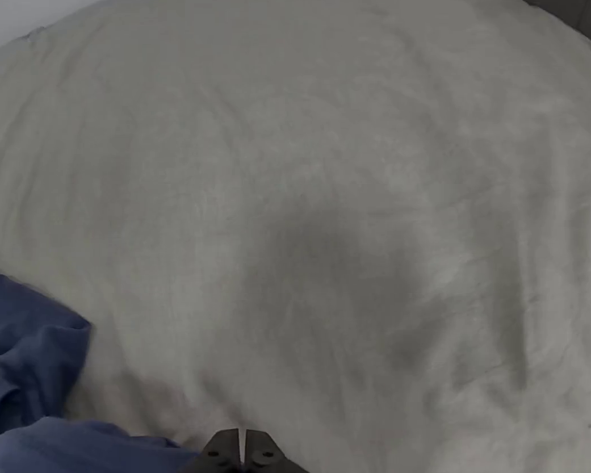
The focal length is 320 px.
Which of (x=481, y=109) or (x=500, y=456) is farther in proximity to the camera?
(x=481, y=109)

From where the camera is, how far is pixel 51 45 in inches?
16.42

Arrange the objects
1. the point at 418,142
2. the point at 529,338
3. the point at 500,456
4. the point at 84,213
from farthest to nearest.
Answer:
the point at 418,142, the point at 84,213, the point at 529,338, the point at 500,456

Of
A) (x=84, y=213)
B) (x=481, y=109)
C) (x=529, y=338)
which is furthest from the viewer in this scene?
(x=481, y=109)

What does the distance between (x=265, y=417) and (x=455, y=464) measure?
0.310 feet

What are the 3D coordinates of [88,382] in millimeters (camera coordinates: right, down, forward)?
(-105, 72, 129)

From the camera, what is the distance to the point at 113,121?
23.4cm

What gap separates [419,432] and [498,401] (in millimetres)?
47

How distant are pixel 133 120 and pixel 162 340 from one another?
185mm

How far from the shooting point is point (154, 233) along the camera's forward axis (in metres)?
0.17

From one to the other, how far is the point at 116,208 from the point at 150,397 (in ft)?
0.39

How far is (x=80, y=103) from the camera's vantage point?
0.26 meters

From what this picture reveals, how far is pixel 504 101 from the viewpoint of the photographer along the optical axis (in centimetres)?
24.7

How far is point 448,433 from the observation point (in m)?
0.12

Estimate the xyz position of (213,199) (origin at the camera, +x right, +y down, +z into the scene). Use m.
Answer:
(-0.047, -0.023, 0.185)

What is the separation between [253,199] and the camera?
0.18 metres

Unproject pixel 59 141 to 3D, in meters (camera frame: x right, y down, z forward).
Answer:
(-0.202, -0.094, 0.228)

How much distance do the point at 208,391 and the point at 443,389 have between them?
11.2 centimetres

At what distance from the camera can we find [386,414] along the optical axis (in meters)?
0.13

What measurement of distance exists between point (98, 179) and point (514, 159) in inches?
11.85

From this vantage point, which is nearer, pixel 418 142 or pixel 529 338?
pixel 529 338

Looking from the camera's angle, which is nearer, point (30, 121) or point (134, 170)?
point (134, 170)

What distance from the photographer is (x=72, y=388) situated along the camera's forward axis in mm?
127
